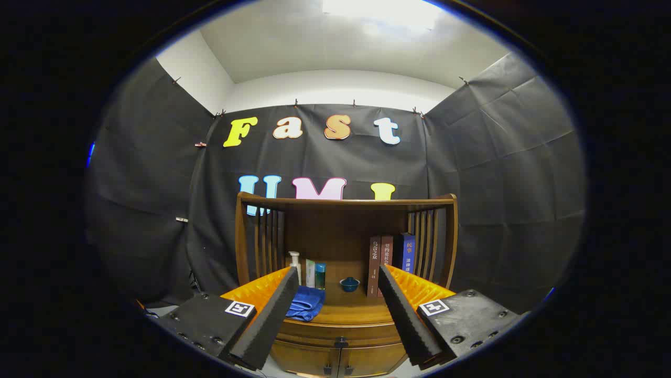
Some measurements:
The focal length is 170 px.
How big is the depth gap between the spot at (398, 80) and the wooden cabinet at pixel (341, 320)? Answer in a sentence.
Seen from the camera, the spot at (398, 80) lies further off than the wooden cabinet at pixel (341, 320) by about 130.5 centimetres.
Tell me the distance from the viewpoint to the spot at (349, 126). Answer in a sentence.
The z-distance from the camera to the spot at (349, 126) is 124.8 centimetres.
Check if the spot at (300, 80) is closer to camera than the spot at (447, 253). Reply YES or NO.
NO.
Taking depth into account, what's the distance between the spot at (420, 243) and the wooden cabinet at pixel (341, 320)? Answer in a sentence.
The Euclidean distance from the spot at (420, 243) to the wooden cabinet at pixel (341, 320) measures 38.7 centimetres.
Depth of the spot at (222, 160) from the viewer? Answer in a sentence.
From the viewpoint of this photo, the spot at (222, 160) is 106.7 centimetres away.
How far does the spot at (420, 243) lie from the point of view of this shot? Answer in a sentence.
The camera is separated from the spot at (420, 243) by 52.9 centimetres.
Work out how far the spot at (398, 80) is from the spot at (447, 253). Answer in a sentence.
Measured point to point, the spot at (398, 80) and the spot at (447, 253) are 238.4 centimetres apart.
